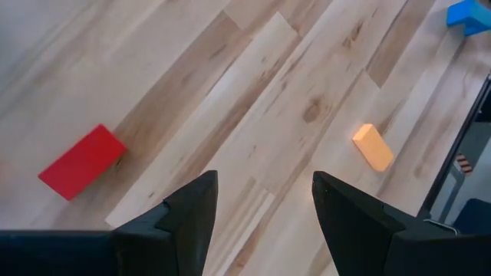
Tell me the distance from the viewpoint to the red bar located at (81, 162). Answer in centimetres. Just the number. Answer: 19.9
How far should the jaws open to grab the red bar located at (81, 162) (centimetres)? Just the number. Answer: 3.1
